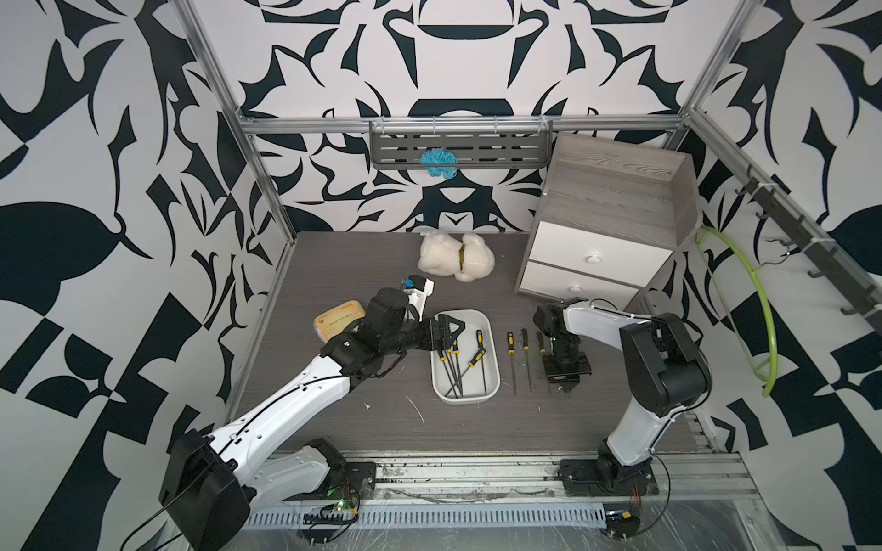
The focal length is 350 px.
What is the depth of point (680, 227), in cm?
79.7
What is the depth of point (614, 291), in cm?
91.4
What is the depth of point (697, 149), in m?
0.88
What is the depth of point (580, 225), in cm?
80.9
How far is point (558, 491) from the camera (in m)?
0.74
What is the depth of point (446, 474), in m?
0.77
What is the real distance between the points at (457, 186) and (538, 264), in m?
0.38
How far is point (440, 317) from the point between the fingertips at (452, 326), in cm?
9.0
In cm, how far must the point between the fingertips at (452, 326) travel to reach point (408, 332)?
14.0
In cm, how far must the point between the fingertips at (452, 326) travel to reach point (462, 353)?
21.6
